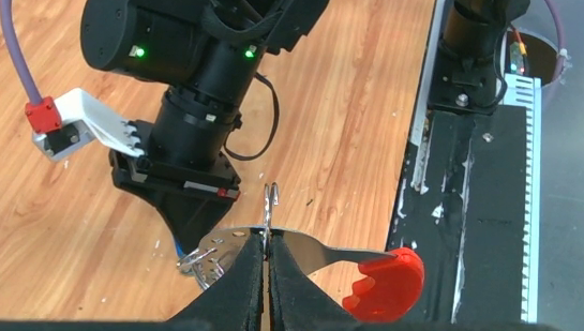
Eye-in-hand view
The estimated depth of pixel [524, 99] from the camera is 20.7 inches.
The distance from pixel [406, 279] to pixel [500, 215] is 12.4 inches.
The estimated depth of pixel [316, 175] from the camera is 18.9 inches.
The nearer to the camera, of pixel [500, 215] and pixel [344, 86], is pixel [500, 215].
